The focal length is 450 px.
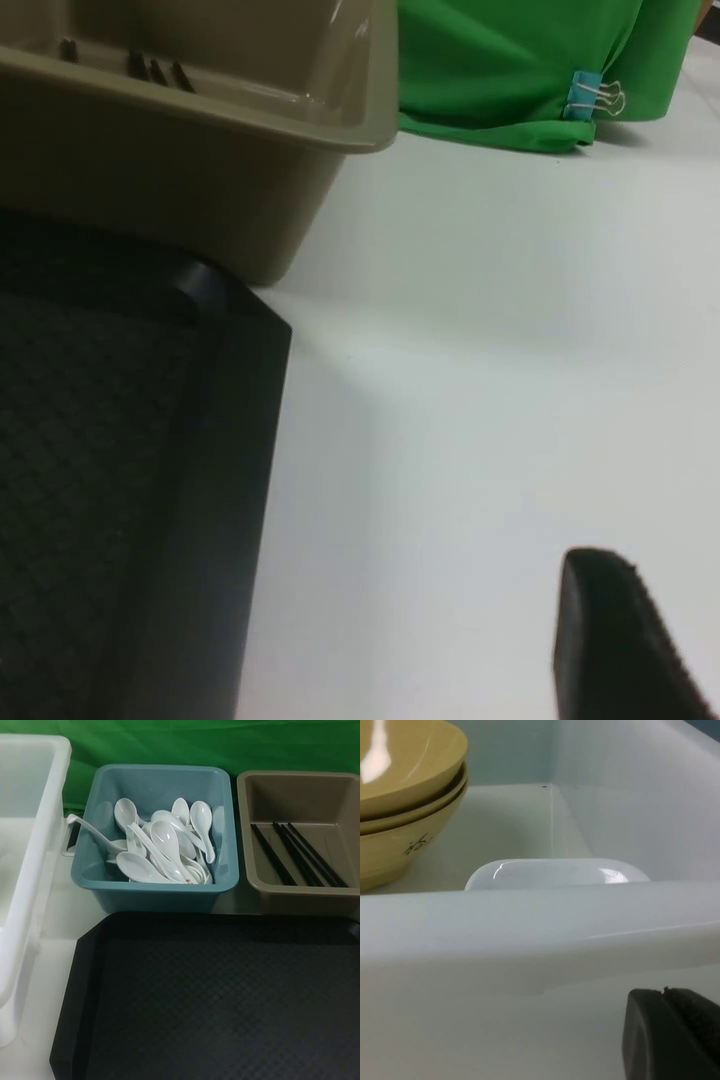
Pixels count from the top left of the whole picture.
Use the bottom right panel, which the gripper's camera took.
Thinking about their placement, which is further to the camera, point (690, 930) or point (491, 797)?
point (491, 797)

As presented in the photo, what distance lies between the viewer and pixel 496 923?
0.133m

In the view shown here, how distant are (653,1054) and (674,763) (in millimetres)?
244

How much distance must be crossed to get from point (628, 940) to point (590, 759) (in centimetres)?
35.4

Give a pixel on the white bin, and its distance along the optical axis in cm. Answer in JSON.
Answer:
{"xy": [471, 930], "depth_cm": 13.1}

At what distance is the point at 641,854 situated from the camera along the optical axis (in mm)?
347

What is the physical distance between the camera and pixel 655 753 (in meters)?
0.324

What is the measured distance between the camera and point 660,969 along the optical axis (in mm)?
145

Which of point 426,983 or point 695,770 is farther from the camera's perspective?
point 695,770

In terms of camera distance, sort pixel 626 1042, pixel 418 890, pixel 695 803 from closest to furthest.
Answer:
pixel 626 1042 → pixel 695 803 → pixel 418 890

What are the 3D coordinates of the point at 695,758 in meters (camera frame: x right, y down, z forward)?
(0.090, -0.082, 0.276)

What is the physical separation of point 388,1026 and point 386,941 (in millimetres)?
32

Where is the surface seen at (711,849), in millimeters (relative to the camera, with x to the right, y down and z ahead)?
(93, -28, 260)

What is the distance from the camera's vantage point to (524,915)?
0.136 m

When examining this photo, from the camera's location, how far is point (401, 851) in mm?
329

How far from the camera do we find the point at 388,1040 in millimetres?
145

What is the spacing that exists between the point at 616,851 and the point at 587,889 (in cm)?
25.4

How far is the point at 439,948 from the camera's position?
0.126 metres
